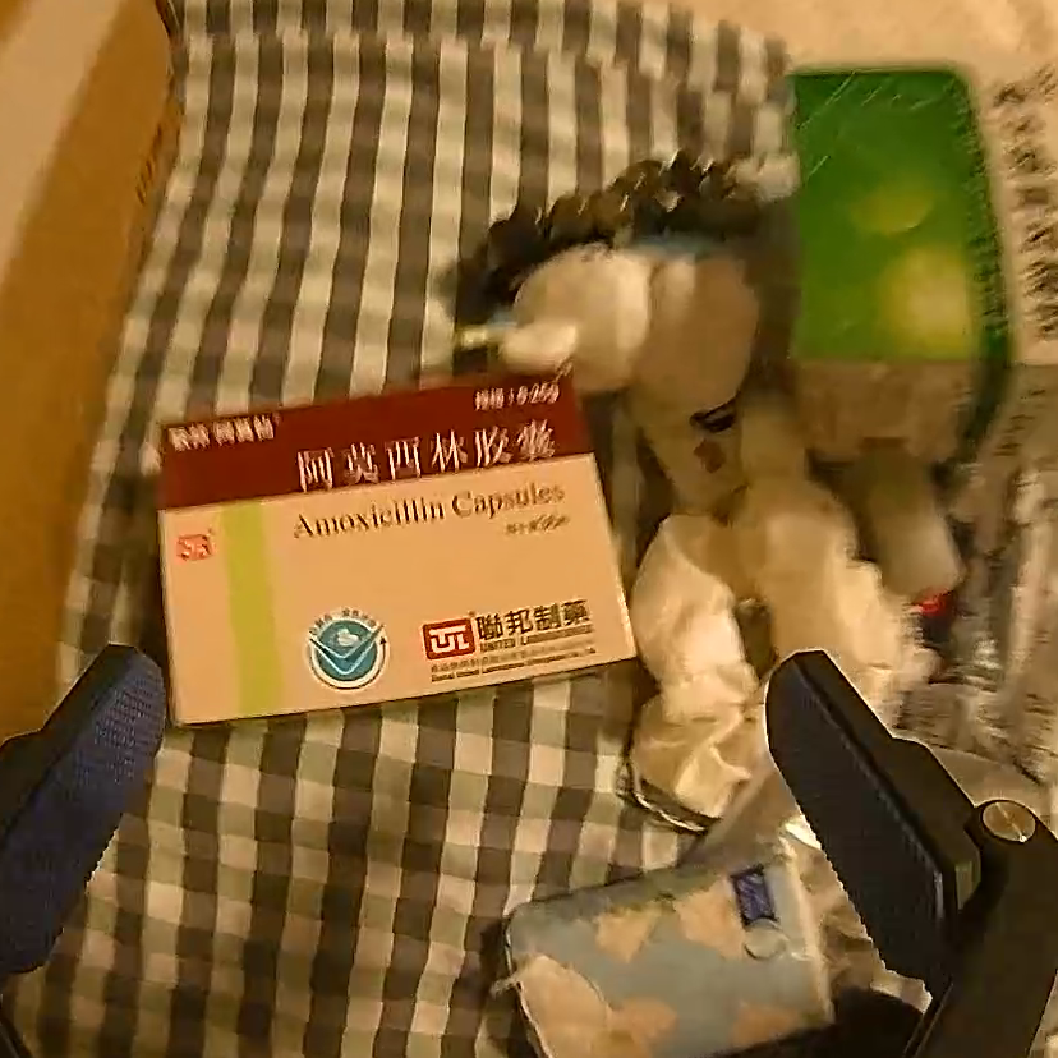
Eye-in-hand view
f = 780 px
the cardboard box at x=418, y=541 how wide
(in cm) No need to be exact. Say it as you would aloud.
Seven centimetres.
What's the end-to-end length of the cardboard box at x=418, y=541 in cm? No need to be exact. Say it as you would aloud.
Ten centimetres.
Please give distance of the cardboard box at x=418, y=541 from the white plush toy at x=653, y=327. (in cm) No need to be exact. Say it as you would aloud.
Eight centimetres.
